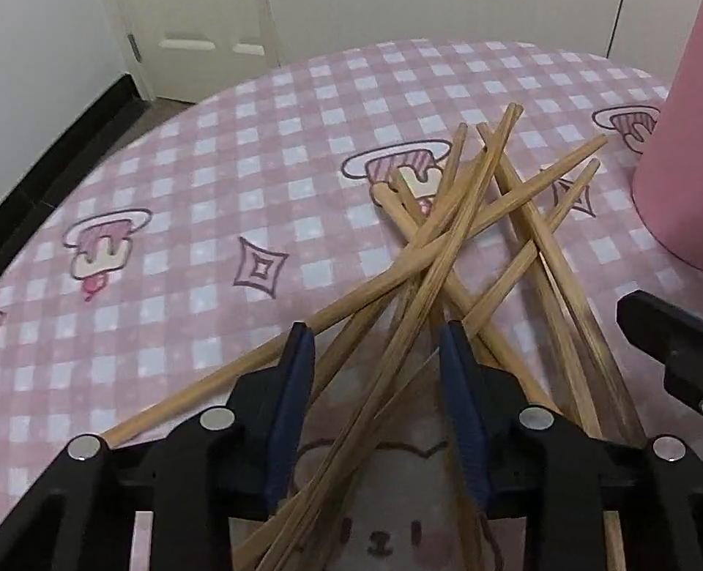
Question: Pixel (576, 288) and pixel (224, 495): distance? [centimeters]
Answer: 12.6 cm

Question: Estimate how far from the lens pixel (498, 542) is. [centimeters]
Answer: 12.2 cm

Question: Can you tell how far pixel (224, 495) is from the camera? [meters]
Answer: 0.073 m

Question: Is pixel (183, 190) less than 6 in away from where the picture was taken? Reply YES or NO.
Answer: NO

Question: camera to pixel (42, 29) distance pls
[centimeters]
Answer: 98.4 cm

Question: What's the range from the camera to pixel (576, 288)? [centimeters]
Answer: 14.2 cm

